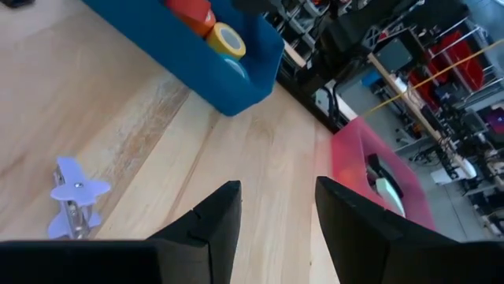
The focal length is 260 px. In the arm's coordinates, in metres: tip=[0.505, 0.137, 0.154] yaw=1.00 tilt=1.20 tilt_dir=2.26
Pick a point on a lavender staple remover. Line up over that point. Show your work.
Lavender staple remover: at (75, 198)
Spot straight below the gripper: (145, 268)
Offset right in the picture ≈ -0.065 m
Offset up in the picture ≈ 0.019 m
Picture right, in the arm's axes = (cos(yaw), sin(yaw)) = (cos(1.00), sin(1.00)) = (0.540, 0.841)
Picture up, in the arm's axes = (-sin(yaw), cos(yaw)) = (-0.841, 0.540)
Move = offset right × picture right + offset up × picture up = -0.065 × (0.540, 0.841) + 0.019 × (-0.841, 0.540) = (-0.051, -0.044) m
Goal = tip + move = (0.505, 0.137) + (-0.051, -0.044) = (0.454, 0.093) m
Distance to move = √((-0.051)² + (-0.044)²) = 0.067 m
Lined up before moving (within 0.02 m)? 0.067 ≥ 0.02, so no
